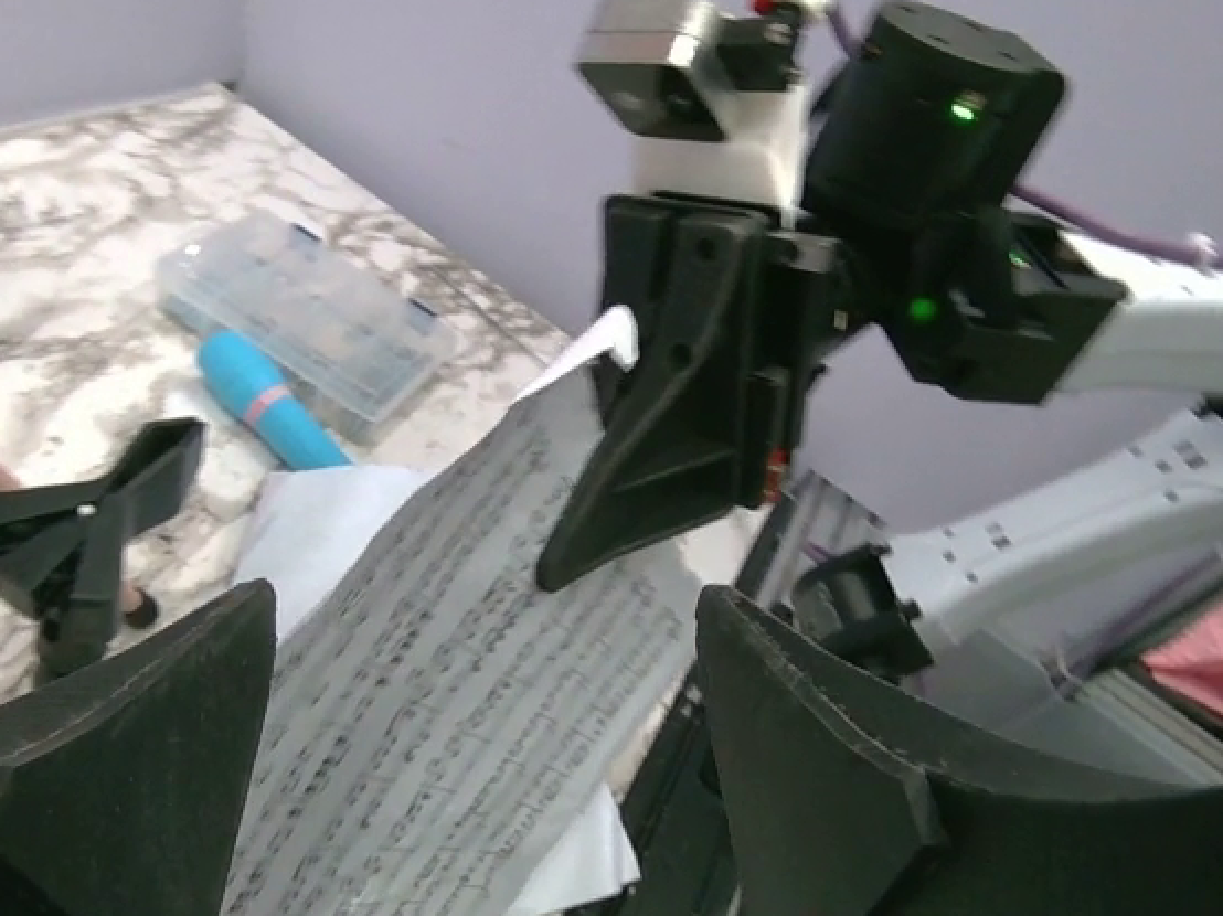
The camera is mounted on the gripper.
Q: Kindly provide the distance between the blue toy microphone at (243, 378) and the page at (455, 705). Use cm.
A: 38.4 cm.
Q: The blue toy microphone at (243, 378): how wide (cm)?
A: 3.8 cm.
Q: What's the depth of the blue toy microphone at (243, 378) in this frame (cm)?
A: 59.4 cm.
Q: Looking at this photo, what's the depth of the page at (455, 705) (cm)?
A: 28.4 cm.
